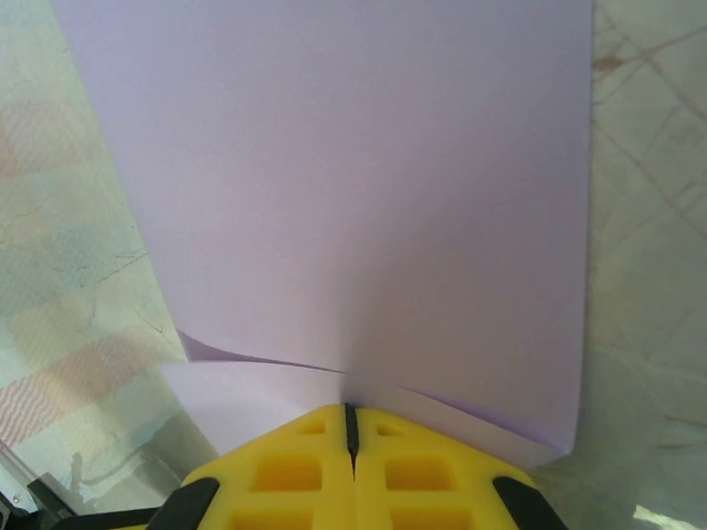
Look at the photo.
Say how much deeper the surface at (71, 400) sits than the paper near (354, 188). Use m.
0.162
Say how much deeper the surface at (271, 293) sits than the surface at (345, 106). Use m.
0.028
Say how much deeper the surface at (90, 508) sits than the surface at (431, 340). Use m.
0.244
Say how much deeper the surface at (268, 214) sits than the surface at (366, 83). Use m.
0.022
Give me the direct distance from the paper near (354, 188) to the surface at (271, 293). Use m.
0.034
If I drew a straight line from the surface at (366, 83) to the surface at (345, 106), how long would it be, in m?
0.005
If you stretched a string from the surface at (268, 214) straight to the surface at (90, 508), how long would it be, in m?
0.347
